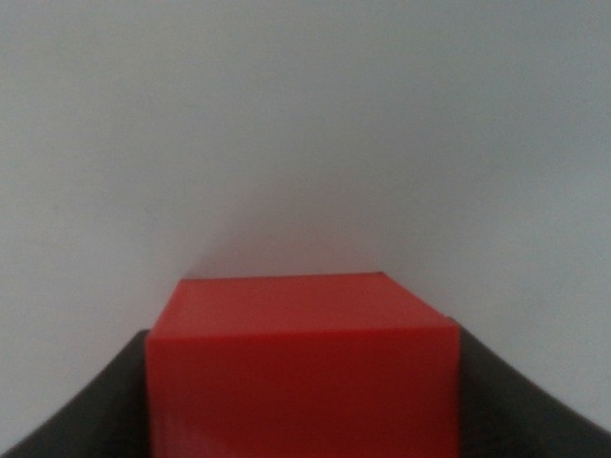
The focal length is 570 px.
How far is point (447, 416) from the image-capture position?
10.1 centimetres

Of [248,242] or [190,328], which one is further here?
[248,242]

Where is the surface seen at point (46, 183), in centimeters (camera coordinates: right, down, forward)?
(-5.9, -1.0, 13.1)

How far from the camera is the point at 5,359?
0.443ft

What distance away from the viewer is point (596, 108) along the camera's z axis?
142 millimetres

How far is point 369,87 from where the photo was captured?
136 millimetres

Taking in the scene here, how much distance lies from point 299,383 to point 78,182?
7.3cm

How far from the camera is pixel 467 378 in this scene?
0.315 ft

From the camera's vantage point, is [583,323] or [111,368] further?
[583,323]

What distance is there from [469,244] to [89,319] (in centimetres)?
9.4

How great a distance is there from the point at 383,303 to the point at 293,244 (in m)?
0.03

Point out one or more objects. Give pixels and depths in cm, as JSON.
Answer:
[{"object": "red cube", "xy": [303, 369], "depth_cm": 9.4}]

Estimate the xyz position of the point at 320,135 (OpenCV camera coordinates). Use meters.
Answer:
(0.003, -0.022, 0.136)

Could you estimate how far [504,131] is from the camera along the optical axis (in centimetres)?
14.1

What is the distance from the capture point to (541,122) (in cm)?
14.1

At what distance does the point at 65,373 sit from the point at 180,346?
0.06m

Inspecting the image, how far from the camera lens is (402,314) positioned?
0.10 meters
